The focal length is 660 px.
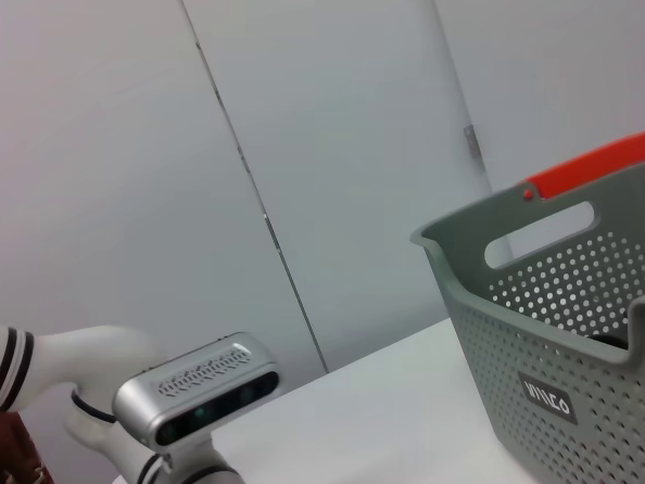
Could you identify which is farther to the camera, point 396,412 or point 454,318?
point 396,412

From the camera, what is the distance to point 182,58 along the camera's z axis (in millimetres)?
831

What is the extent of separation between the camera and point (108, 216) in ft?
2.807

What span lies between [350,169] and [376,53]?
15.4 cm

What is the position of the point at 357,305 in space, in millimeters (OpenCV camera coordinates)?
(50, 90, 933)

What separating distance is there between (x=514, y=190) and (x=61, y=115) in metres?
0.556

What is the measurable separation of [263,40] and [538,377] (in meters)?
0.586

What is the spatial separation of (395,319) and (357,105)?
1.005 ft

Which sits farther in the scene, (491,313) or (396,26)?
(396,26)

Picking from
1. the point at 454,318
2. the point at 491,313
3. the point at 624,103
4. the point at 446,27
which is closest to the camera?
the point at 491,313

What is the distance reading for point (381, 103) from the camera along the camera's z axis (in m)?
0.881

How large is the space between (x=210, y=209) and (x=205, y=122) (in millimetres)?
114

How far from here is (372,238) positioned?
3.009 ft

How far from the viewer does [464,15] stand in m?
0.819

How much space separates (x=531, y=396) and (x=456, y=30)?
548 millimetres

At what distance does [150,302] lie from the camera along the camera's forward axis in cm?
88.6

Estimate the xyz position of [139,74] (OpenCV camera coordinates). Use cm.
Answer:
(-22.7, -20.9, 82.6)

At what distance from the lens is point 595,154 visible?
59.9 centimetres

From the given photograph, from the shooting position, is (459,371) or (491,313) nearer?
(491,313)

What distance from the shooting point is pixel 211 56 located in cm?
83.6

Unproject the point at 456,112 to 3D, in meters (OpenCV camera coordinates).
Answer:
(0.181, -0.175, 0.895)

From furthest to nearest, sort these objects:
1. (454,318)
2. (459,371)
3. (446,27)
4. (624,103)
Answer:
(446,27) > (459,371) > (624,103) > (454,318)

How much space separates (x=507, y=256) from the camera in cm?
95.0
